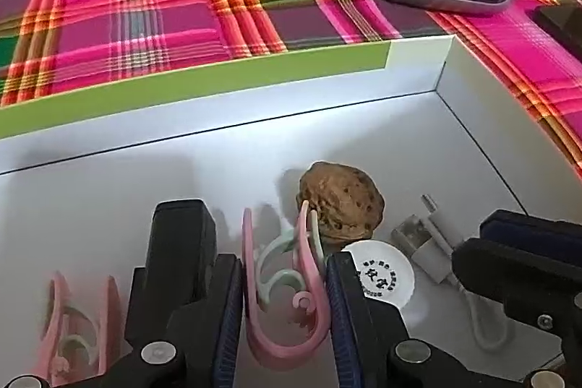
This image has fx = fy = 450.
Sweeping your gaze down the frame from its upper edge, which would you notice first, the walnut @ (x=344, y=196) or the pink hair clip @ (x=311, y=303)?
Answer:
The walnut.
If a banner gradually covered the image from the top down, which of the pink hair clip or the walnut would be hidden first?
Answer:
The walnut.
